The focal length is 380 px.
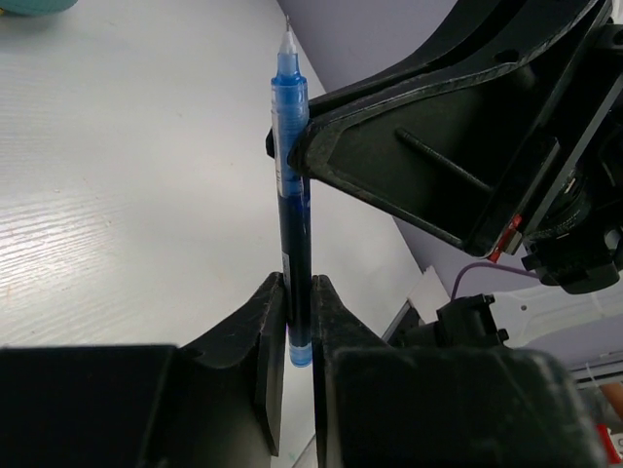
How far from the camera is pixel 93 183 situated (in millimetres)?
289

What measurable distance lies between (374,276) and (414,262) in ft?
0.631

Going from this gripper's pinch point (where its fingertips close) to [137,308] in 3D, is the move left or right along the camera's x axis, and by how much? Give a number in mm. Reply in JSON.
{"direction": "left", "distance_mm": 123}

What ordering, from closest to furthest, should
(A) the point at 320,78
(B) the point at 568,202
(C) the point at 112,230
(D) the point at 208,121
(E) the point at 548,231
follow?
(B) the point at 568,202 < (E) the point at 548,231 < (C) the point at 112,230 < (D) the point at 208,121 < (A) the point at 320,78

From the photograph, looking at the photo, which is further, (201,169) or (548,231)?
(201,169)

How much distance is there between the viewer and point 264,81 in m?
0.574

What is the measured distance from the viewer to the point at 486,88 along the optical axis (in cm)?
12.7

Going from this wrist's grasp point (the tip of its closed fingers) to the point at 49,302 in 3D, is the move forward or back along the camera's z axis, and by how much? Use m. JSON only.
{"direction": "forward", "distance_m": 0.084}

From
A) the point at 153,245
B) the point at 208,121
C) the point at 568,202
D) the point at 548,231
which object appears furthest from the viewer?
the point at 208,121

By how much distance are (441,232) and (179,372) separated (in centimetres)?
12.4

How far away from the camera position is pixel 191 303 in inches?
12.38

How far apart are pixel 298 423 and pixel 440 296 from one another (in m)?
0.501

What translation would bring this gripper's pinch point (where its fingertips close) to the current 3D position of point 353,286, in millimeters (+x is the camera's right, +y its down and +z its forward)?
(61, 48, 380)

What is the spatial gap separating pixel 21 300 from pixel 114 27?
29.0 centimetres

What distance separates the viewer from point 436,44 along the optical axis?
0.455 ft

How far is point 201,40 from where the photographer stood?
1.596ft

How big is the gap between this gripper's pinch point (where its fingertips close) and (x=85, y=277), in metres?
0.185

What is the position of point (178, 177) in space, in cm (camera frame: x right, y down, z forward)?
(-12.9, -5.8, 36.1)

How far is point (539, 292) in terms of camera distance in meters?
0.443

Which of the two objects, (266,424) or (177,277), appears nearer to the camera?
(266,424)

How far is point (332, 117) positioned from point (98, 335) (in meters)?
0.228

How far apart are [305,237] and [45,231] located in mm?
219

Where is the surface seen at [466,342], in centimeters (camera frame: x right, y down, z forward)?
(18.9, 12.8, 47.0)

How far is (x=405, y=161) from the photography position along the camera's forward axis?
0.123 meters

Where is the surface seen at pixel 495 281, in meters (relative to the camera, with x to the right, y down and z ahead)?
(0.362, 0.083, 0.755)

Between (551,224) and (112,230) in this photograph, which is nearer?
(551,224)

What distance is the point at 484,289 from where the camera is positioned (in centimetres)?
76.9
